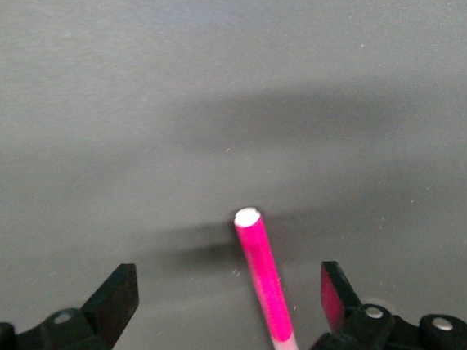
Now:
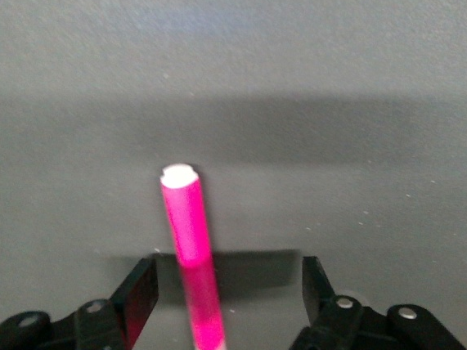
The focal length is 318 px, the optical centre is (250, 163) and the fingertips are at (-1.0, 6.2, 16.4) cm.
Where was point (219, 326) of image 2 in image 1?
[287, 318]
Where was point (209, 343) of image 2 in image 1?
[282, 334]
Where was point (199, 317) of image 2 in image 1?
[271, 311]
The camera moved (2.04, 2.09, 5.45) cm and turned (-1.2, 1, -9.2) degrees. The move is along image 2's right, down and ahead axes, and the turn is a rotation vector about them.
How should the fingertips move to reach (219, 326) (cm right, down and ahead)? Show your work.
Match in image 1: (287, 318)
Lens distortion: small
Corrected for the turn = (287, 318) rotated by (1.2, -1, 9.2) degrees = (257, 313)
Disparity in x = 257 - 219 = 38 px
Pixels from centre = 257 - 250 = 7 px
Depth = (focal length * move right - pixels from centre * move ahead) / disparity = (318 * 2.04 - 7 * 5.45) / 38 = (648.72 - 38.15) / 38 = 610.57 / 38 = 16.1 cm
Right of the camera = (x - centre x) * depth / focal length = (219 - 250) * 16.1 / 318 = -1.6 cm
Down from the camera = (y - centre y) * depth / focal length = (326 - 163) * 16.1 / 318 = 8.3 cm
Offset = (right, down, depth) - fingertips = (-1.6, 8.3, 16.1) - (-1.0, 6.2, 16.4) = (-0.6, 2.1, -0.3) cm
Between the fingers? no
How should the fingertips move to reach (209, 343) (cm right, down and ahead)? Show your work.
Match in image 1: (282, 334)
Lens distortion: small
Corrected for the turn = (282, 334) rotated by (1.2, -1, 9.2) degrees = (249, 328)
Disparity in x = 249 - 209 = 40 px
Pixels from centre = 249 - 250 = -1 px
Depth = (focal length * move right - pixels from centre * move ahead) / disparity = (318 * 2.04 - (-1) * 5.45) / 40 = (648.72 - (-5.45)) / 40 = 654.17 / 40 = 16.4 cm
Right of the camera = (x - centre x) * depth / focal length = (209 - 250) * 16.4 / 318 = -2.1 cm
Down from the camera = (y - centre y) * depth / focal length = (343 - 163) * 16.4 / 318 = 9.3 cm
Offset = (right, down, depth) - fingertips = (-2.1, 9.3, 16.4) - (-1.0, 6.2, 16.4) = (-1.1, 3.1, 0.0) cm
Between the fingers? no
